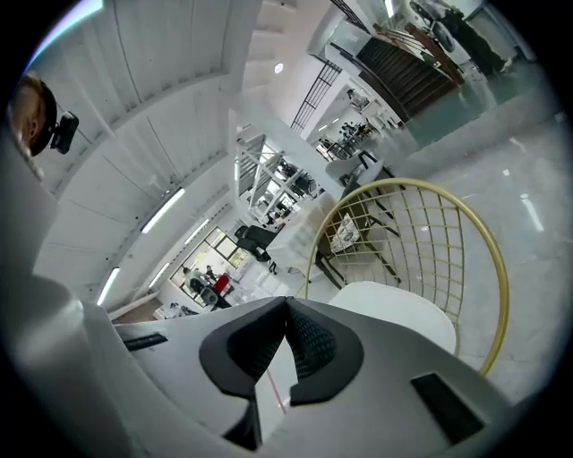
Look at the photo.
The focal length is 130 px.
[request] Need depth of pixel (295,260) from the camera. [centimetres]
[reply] 83.3
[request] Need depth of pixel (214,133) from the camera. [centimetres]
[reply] 205.1
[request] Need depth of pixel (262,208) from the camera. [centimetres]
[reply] 276.6
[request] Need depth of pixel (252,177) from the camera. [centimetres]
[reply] 279.2
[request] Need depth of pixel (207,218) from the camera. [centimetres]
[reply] 398.1
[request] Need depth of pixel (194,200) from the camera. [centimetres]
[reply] 324.8
